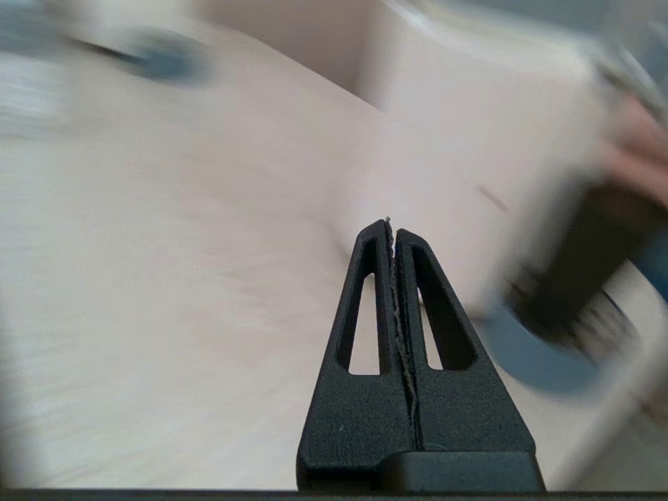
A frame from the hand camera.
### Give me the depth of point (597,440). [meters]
0.361 m

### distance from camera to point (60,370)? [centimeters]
33.7 cm

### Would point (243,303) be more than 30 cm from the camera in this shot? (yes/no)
yes

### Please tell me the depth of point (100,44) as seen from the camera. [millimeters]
921 mm

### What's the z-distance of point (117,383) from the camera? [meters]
0.336 m

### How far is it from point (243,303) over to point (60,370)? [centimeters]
15.1 cm

